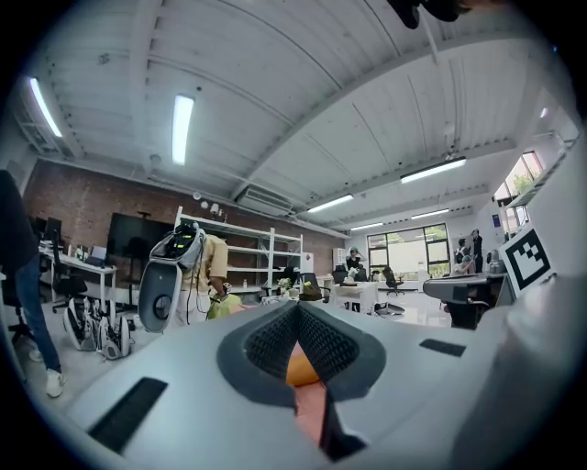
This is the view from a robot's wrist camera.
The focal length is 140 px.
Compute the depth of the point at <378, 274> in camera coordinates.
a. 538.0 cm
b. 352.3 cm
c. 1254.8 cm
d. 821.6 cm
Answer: a. 538.0 cm
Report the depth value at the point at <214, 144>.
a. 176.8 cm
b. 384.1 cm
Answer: a. 176.8 cm
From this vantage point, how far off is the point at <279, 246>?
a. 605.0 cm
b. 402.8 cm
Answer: b. 402.8 cm
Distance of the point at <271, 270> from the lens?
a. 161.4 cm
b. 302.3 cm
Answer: b. 302.3 cm
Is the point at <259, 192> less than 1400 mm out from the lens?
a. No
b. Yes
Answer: a. No
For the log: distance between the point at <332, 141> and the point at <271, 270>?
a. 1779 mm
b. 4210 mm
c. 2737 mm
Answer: c. 2737 mm
